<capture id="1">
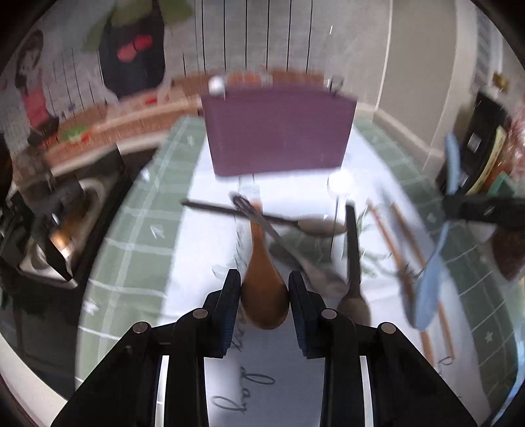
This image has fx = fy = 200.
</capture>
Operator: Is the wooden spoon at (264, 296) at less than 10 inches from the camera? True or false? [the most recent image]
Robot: True.
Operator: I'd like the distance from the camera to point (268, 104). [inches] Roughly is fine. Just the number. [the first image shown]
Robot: 7
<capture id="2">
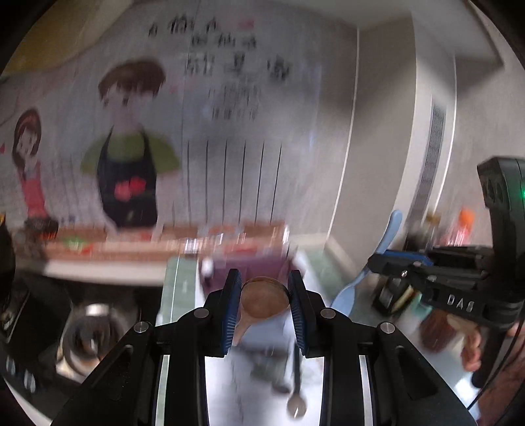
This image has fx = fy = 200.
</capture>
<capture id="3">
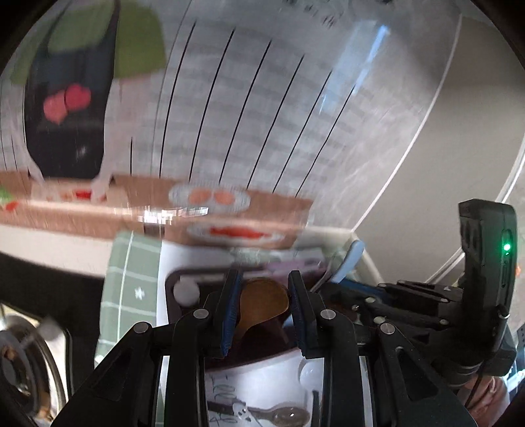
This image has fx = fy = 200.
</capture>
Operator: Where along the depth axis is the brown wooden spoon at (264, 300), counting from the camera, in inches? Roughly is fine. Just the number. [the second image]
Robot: 4
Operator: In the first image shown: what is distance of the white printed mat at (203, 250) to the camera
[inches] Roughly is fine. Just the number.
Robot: 7
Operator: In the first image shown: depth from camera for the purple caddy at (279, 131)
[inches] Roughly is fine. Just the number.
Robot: 9
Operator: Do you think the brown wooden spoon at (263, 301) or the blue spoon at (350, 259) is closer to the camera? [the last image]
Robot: brown wooden spoon
